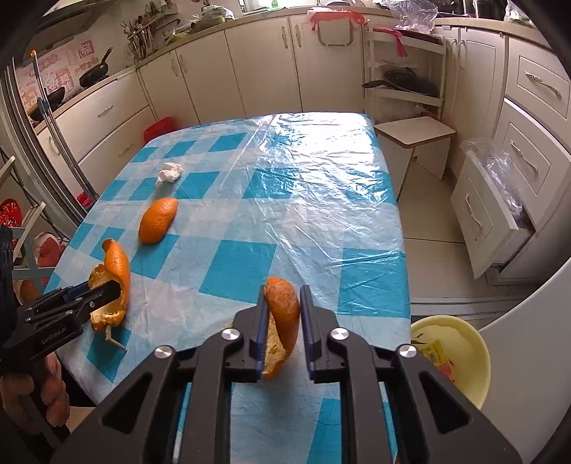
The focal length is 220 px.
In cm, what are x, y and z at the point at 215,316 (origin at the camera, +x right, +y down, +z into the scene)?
(-5.3, 5.8, 15.3)

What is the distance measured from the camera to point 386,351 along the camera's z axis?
6.9 centimetres

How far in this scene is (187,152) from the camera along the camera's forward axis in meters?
0.345

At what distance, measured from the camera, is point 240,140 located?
331 mm

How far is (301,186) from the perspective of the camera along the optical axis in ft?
0.761

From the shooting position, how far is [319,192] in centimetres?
22.1

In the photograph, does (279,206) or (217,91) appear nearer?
(279,206)

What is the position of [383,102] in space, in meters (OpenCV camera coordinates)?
(0.461, -0.649, 0.815)

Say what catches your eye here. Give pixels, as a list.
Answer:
- yellow bowl [464,342]

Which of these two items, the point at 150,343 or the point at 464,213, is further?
the point at 464,213

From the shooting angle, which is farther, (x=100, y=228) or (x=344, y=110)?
(x=344, y=110)

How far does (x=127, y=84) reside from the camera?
914 mm

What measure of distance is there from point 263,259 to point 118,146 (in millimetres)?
1509

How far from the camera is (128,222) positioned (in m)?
0.252

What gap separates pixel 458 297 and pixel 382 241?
0.582 meters

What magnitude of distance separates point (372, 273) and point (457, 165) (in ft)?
2.941

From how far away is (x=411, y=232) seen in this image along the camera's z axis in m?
0.671

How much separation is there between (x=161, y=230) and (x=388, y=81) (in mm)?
1069
